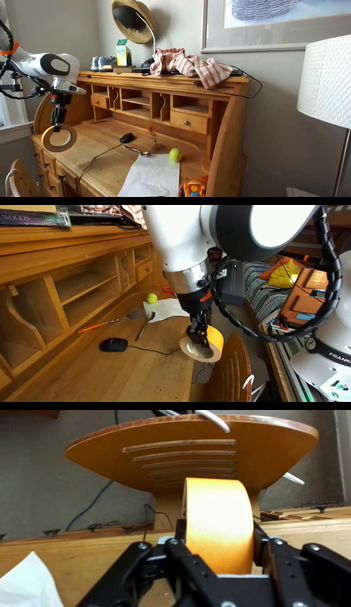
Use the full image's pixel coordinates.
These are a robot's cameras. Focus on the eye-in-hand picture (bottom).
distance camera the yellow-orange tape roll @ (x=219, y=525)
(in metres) approx. 0.144 metres
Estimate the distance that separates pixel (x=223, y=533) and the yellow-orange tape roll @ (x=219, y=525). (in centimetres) approx. 0.6 centimetres
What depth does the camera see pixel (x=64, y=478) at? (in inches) approx. 48.2 inches
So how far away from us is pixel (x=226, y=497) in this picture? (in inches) approx. 6.1 inches
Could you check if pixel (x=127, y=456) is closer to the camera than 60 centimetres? yep
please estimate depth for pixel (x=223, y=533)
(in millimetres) approx. 143 millimetres
